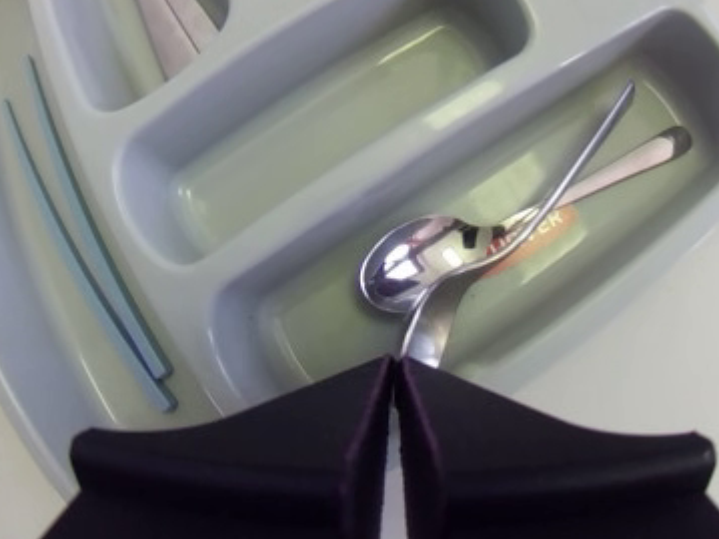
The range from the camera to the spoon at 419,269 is 13.6 centimeters.
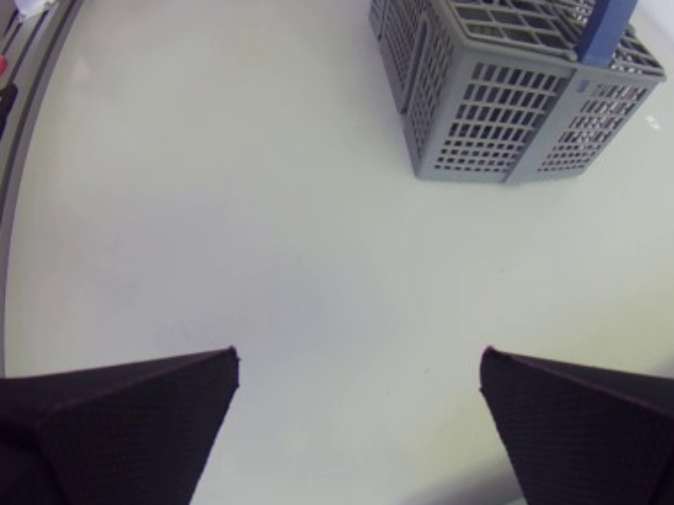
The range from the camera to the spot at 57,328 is 21.3 centimeters.
